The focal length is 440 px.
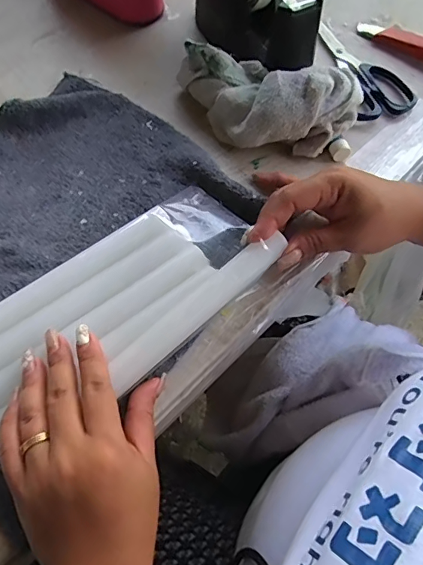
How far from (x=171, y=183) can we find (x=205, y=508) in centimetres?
31.8

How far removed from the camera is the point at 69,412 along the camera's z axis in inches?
10.36

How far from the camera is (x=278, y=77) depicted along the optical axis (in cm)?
37.6

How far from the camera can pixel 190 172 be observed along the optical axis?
1.286 feet

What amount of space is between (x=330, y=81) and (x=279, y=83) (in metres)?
0.044

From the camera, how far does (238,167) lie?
410mm

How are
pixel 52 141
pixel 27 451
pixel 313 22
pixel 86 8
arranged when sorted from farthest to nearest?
pixel 86 8, pixel 52 141, pixel 313 22, pixel 27 451

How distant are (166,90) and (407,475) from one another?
39.8cm

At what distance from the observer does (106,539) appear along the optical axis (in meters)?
0.241

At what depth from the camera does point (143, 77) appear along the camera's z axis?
0.463 m

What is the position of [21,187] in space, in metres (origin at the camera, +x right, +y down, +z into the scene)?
(-0.170, -0.085, 0.392)

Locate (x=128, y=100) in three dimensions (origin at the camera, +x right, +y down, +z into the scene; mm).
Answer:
(-85, -186, 442)

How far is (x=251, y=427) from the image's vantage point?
450 mm

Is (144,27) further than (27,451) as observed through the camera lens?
Yes

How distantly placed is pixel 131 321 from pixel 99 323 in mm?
22

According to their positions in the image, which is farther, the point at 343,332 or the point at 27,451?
the point at 343,332

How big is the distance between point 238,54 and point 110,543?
16.40 inches

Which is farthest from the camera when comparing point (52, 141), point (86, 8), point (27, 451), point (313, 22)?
point (86, 8)

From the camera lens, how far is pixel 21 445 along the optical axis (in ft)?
0.854

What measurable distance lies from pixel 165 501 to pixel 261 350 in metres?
0.178

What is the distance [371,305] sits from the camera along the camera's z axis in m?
0.631

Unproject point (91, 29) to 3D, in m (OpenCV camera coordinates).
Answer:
(-0.139, -0.295, 0.501)

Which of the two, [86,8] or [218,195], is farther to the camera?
[86,8]
